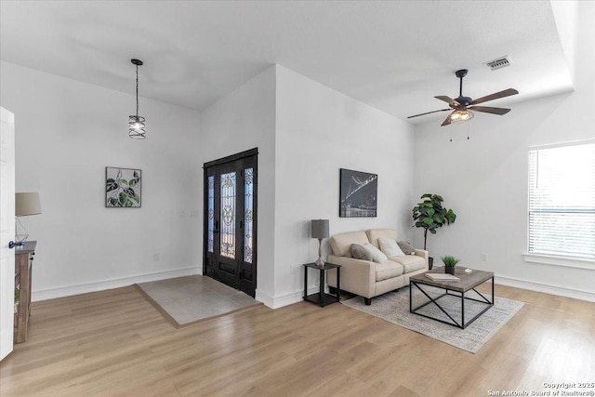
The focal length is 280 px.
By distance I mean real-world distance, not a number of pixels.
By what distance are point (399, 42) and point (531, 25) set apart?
4.25ft

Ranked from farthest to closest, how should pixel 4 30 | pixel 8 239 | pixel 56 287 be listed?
pixel 56 287
pixel 4 30
pixel 8 239

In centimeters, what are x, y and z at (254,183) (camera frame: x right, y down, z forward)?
(-64, -22, 420)

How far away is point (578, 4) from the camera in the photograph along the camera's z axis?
13.5 ft

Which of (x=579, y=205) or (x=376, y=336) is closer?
(x=376, y=336)

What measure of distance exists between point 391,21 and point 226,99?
2994 mm

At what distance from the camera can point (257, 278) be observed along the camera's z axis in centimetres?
409

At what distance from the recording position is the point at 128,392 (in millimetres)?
2057

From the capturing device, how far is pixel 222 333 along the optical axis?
3.02 meters

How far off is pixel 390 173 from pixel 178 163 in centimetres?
422

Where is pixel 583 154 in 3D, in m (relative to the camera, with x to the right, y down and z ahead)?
(4.47, -0.68, 4.40)

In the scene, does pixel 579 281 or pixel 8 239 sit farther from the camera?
pixel 579 281

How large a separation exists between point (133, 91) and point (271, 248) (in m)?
3.53

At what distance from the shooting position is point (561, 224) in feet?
15.0

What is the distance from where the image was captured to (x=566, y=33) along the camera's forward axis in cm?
354

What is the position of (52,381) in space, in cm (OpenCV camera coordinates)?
(-189, 142, 218)

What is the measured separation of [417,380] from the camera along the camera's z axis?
222 cm

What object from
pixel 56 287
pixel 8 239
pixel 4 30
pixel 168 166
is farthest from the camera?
pixel 168 166

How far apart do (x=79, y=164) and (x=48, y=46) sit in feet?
5.38

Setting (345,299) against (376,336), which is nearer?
(376,336)

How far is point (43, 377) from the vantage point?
222 centimetres

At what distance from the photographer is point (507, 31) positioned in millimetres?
3023

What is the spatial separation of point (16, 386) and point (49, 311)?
1772mm
